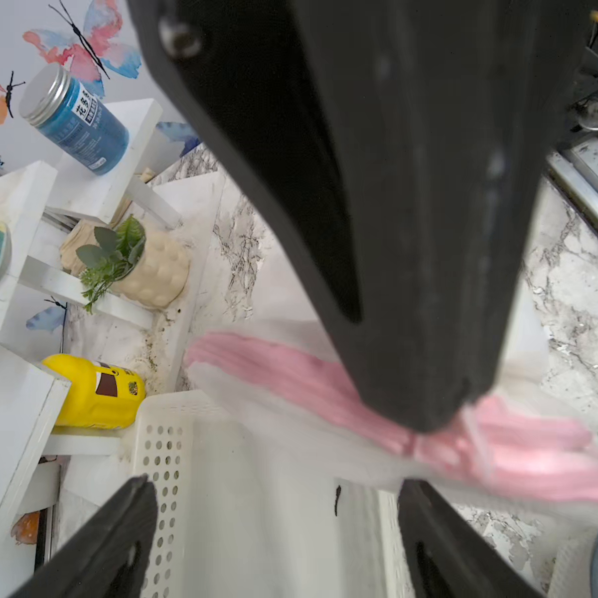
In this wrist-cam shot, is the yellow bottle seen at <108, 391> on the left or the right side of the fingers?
left

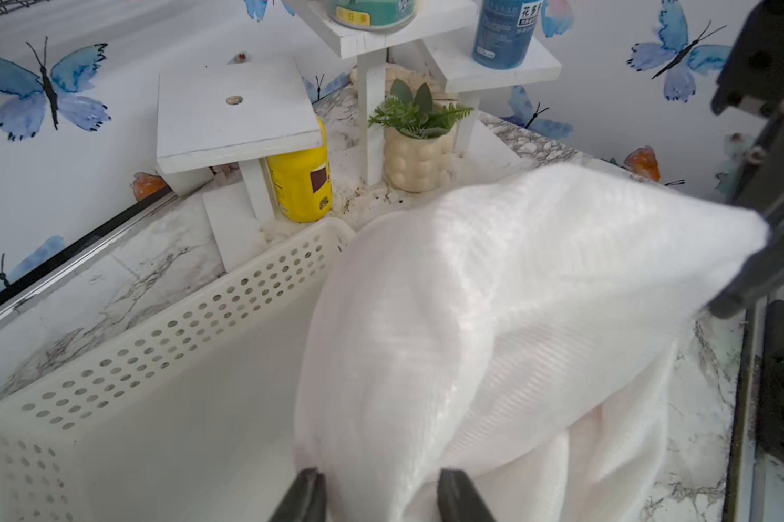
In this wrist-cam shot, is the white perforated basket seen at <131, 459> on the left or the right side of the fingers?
left

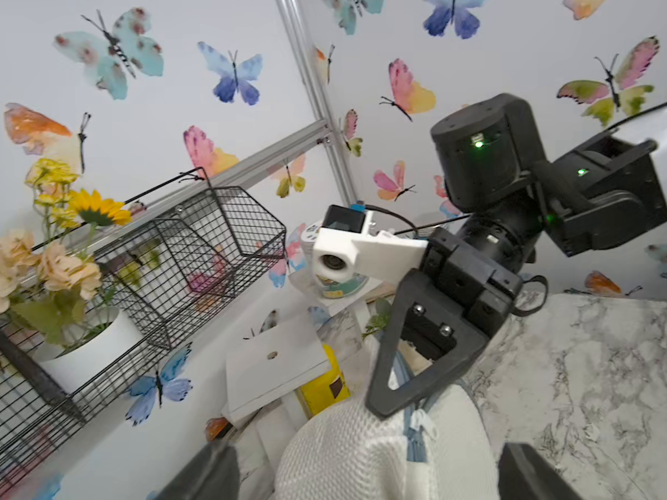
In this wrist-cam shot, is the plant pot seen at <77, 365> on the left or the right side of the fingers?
left

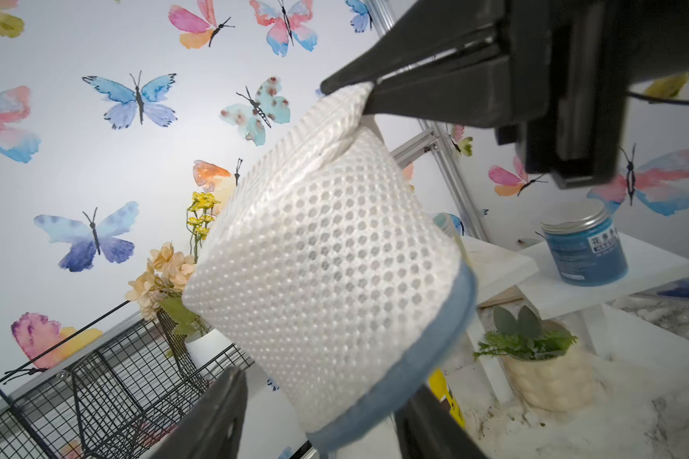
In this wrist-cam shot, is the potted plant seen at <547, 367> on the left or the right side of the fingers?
right

